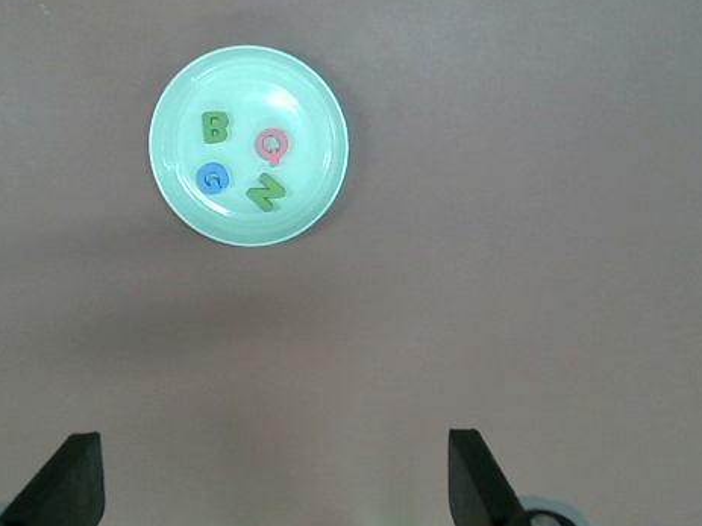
The mint plate @ column 281, row 88 — depth?
57.8 cm
Camera distance of the spot at column 546, row 356?
66.6 cm
Looking at this photo, would you say the spot at column 138, row 219 is nearer to the camera than the spot at column 334, row 502? Write 1 for yes and 0 for no.
1
distance from the spot at column 379, row 159 to the mint plate @ column 281, row 88?
12.4 cm
